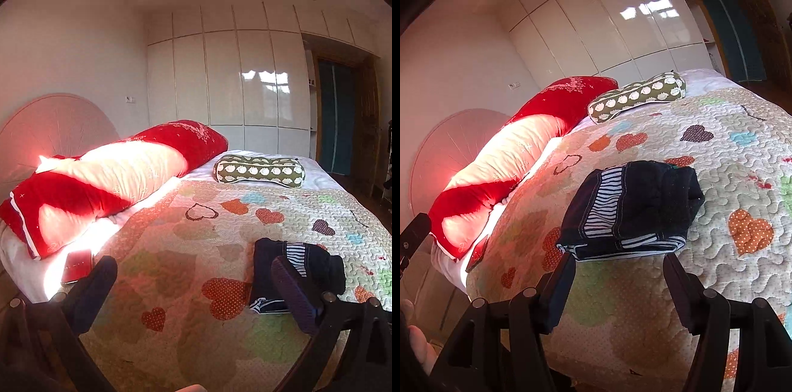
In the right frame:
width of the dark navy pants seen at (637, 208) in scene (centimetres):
12
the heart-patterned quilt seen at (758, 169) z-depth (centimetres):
22
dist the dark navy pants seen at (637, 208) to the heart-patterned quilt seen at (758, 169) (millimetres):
198
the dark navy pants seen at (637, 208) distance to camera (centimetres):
21
